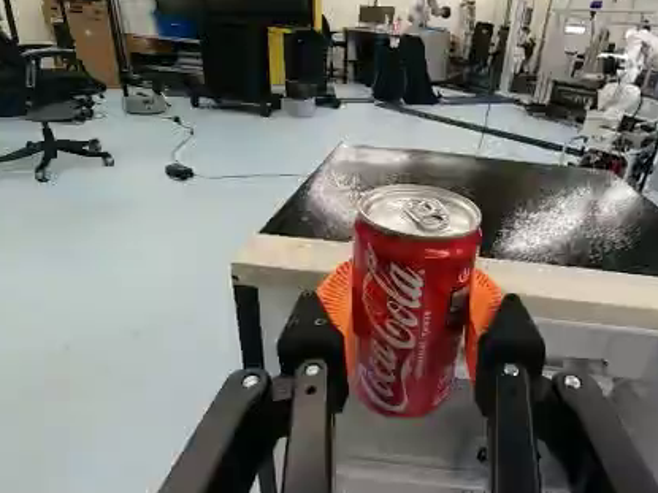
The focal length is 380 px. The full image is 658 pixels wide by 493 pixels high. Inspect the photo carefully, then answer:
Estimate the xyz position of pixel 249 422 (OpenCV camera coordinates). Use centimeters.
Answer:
(-2.2, 5.1, 12.3)

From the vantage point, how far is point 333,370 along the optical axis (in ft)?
0.446

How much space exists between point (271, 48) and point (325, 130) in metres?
1.740

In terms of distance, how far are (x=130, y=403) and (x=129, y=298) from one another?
1.643ft

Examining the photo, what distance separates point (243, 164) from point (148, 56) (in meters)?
3.546

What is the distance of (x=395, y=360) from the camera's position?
0.176 meters

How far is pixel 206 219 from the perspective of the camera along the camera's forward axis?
213.6 centimetres

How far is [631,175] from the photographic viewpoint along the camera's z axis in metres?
2.307

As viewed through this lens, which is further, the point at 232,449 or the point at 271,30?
the point at 271,30

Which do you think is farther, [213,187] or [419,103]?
[419,103]

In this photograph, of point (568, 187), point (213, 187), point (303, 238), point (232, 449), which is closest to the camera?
point (232, 449)

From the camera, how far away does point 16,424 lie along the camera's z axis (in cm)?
111.8

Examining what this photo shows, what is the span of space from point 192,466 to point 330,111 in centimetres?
505.3

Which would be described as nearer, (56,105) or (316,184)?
(316,184)

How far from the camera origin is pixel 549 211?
1.379ft

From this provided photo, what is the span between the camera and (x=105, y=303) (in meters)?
1.542

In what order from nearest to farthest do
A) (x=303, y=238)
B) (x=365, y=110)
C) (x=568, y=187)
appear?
(x=303, y=238), (x=568, y=187), (x=365, y=110)

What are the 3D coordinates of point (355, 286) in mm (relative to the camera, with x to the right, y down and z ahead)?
(13, 18, 173)

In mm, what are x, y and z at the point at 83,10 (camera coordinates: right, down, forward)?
(-2749, -2698, 4749)

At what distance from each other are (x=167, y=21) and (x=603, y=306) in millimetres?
5881

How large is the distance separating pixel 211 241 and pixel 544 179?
5.401ft

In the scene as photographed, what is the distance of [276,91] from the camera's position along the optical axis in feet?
15.928

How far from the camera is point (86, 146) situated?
2.931 metres
